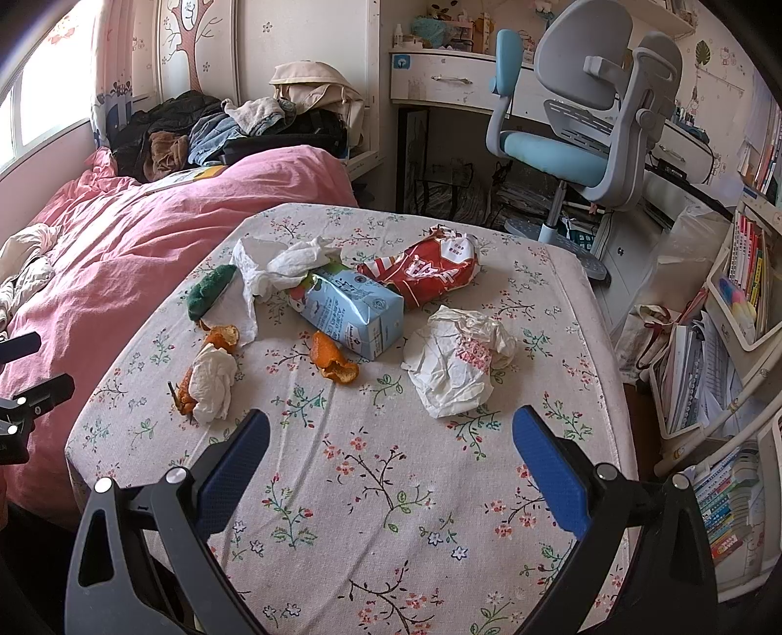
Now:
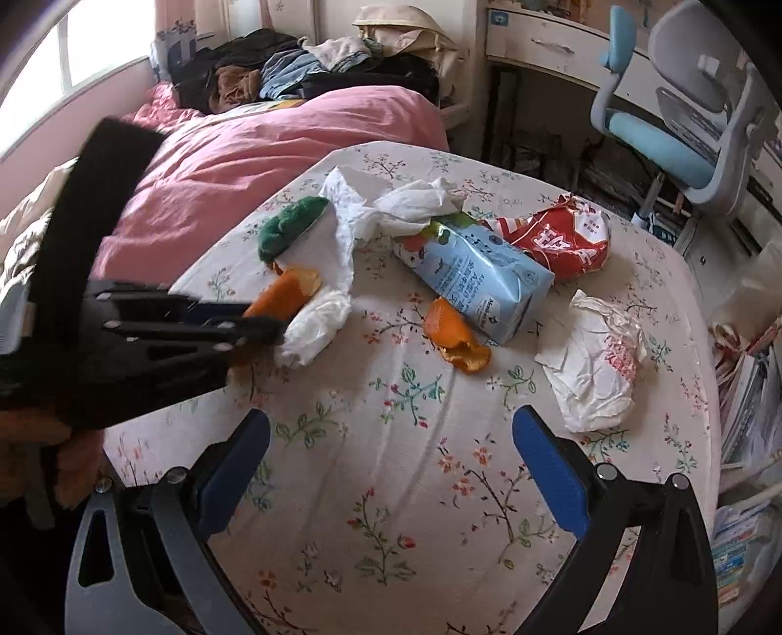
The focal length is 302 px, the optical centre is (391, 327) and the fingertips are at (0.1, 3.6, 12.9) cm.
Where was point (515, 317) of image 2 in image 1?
[373, 336]
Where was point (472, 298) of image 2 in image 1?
[340, 327]
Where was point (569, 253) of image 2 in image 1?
[431, 276]
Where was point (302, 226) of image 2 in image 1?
[218, 290]
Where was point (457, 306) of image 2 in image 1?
[332, 336]
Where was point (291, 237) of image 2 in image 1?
[211, 299]
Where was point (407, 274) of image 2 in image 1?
[299, 317]
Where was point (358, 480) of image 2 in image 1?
[267, 470]
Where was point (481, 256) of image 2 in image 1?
[343, 294]
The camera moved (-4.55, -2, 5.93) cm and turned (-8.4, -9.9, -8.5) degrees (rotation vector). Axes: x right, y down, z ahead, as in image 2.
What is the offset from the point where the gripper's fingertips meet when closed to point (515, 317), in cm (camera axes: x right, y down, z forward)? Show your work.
Match in image 1: (373, 336)
Lens distortion: too large to triangulate
Estimated depth ≈ 16.6 cm
Right of the camera ≈ 7.3 cm
Down from the camera ≈ -0.6 cm
From the fingertips = (right, down, depth) - fingertips = (7.3, -0.6, 16.6) - (0.1, 3.6, 12.9) = (7.2, -4.2, 3.7) cm
Between the fingers? no
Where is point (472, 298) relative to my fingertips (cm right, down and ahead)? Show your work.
Match in image 1: (340, 327)
Lens distortion: small
Corrected for the turn = (340, 327) rotated by (8.4, 9.9, 8.5) degrees = (396, 279)
Disparity in x = 396 - 472 = -76 px
Pixels from centre = 396 - 391 = 5 px
Depth = (focal length * move right - pixels from centre * move ahead) / disparity = (302 * (-4.55) - 5 * 5.93) / (-76) = (-1374.1 - 29.65) / (-76) = -1403.75 / (-76) = 18.5 cm
Right of the camera ≈ 5.1 cm
Down from the camera ≈ -1.9 cm
From the fingertips = (right, down, depth) - fingertips = (5.1, -1.9, 18.5) - (0.1, 3.6, 12.9) = (5.0, -5.5, 5.6) cm
Between the fingers? no
